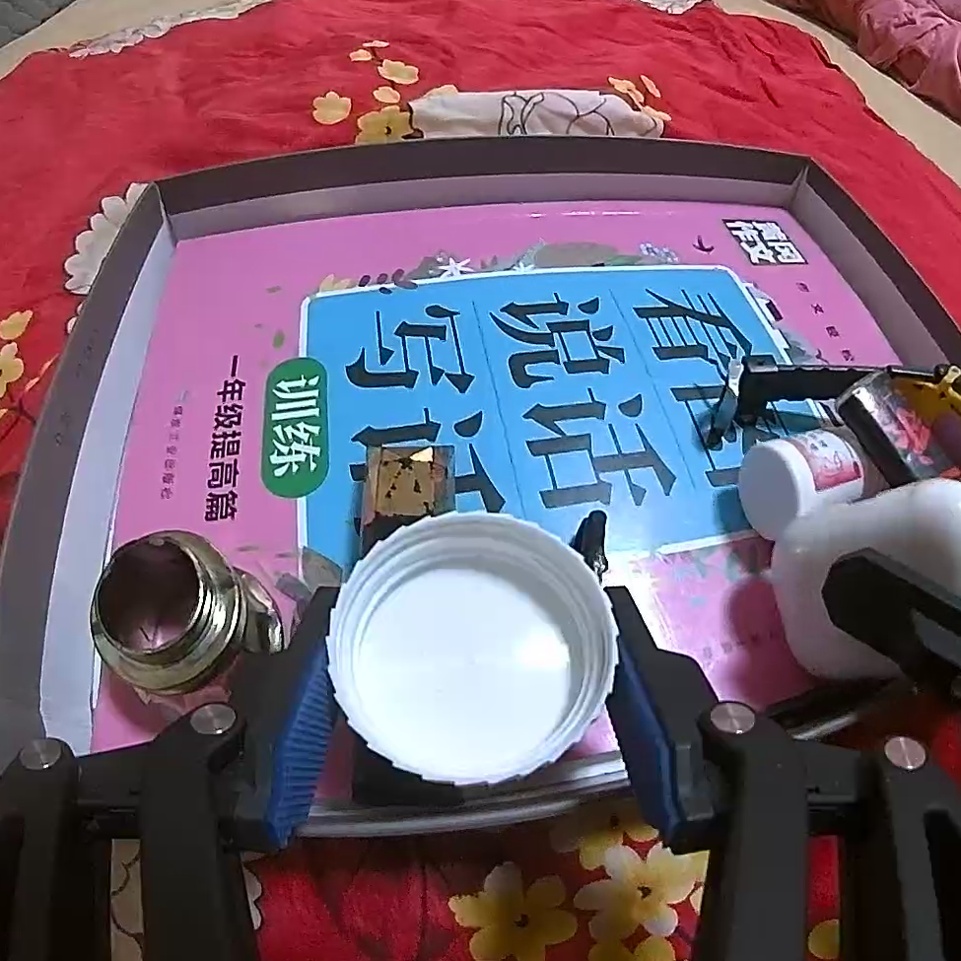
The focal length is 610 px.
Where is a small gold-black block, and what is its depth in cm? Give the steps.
Pixel: (404, 486)
Opposite edges: (361, 500), (453, 498)
Apparent size = √((453 − 361)² + (500 − 498)²) = 92 px
Physical size ≈ 2.1 cm
Depth = focal length × physical size / apparent size = 610 × 2.1 / 92 = 13.9 cm
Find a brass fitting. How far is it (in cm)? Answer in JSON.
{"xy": [167, 625], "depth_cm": 10.5}
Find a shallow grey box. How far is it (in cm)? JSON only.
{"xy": [482, 161], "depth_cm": 23.1}
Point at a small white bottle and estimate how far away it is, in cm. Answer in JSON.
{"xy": [796, 481], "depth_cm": 13.5}
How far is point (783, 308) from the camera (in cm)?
21.3
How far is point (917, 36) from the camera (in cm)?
45.3
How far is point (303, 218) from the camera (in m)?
0.232
